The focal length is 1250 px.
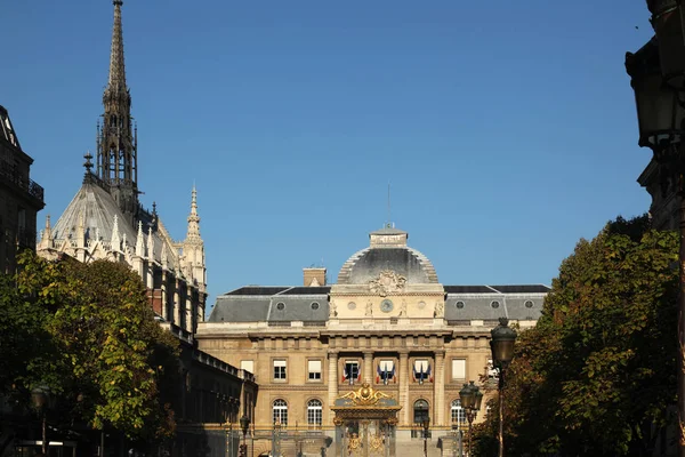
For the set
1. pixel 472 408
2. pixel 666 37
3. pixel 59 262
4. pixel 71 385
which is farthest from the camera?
pixel 59 262

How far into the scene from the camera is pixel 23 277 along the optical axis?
55.4 meters

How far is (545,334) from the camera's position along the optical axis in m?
62.4

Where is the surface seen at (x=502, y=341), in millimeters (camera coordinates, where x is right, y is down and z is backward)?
(3359, 2355, -26078)

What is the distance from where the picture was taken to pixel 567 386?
4488 centimetres

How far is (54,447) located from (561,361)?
22982mm

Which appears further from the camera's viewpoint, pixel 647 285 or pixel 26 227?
pixel 26 227

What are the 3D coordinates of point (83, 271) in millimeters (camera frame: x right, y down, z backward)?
(-14524, 2405, -69938)

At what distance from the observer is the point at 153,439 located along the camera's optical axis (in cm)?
7175

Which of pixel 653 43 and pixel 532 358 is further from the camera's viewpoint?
pixel 532 358

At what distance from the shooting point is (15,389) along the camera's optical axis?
51.8 m

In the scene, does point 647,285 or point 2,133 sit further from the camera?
point 2,133

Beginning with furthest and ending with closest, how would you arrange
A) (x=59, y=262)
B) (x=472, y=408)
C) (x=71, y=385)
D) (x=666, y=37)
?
1. (x=59, y=262)
2. (x=71, y=385)
3. (x=472, y=408)
4. (x=666, y=37)

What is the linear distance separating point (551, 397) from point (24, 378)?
2170 centimetres

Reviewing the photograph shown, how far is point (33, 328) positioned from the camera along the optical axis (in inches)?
1900

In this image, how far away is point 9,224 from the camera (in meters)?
62.3

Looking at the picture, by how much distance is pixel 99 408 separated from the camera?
55.6 meters

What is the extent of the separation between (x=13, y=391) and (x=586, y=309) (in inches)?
928

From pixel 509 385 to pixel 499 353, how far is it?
46.1 m

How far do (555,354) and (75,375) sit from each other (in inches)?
846

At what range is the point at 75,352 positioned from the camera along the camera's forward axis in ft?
190

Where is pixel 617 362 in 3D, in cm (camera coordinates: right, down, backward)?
(965, 471, -4375)

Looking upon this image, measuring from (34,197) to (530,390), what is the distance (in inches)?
1098
